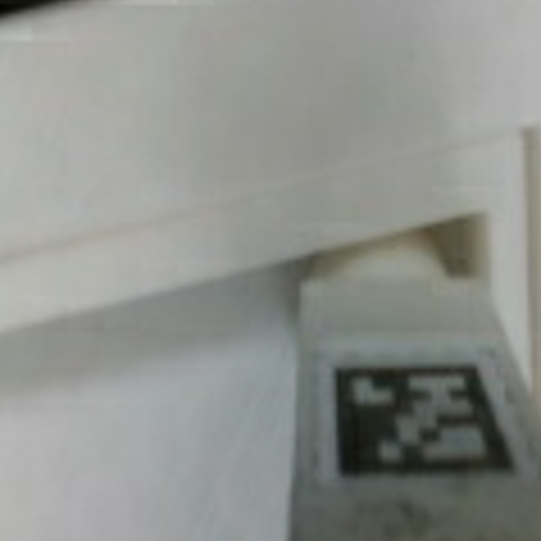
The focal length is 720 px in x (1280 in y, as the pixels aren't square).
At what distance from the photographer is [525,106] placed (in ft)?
0.39

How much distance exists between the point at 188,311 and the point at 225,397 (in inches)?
0.51

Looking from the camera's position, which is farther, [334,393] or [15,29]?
[15,29]

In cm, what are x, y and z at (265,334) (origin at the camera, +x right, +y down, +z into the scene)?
(-0.1, 0.8, 15.3)

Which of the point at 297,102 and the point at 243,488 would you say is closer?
the point at 297,102

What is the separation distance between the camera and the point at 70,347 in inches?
6.14

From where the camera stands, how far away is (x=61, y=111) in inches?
4.79

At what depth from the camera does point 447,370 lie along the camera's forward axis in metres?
0.09

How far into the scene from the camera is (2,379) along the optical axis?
158 mm

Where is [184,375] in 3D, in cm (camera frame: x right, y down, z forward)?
(-1.8, 1.3, 15.6)

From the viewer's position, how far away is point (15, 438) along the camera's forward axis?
160mm

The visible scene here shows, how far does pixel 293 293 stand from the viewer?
0.15 m

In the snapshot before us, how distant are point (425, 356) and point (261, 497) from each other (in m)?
0.07

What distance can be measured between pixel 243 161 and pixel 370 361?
0.04m

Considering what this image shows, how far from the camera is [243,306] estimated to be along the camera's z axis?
152 millimetres

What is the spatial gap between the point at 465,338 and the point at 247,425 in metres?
0.07

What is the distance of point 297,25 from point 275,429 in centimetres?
5.7

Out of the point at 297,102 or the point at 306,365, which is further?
the point at 297,102

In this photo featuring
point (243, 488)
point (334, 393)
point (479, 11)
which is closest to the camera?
point (334, 393)

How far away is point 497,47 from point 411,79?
1.5 cm

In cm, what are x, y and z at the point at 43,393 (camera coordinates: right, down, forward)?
(-4.7, 1.5, 15.8)

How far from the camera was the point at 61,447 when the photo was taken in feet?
0.52

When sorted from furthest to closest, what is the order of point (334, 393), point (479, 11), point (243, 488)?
point (243, 488) > point (479, 11) > point (334, 393)
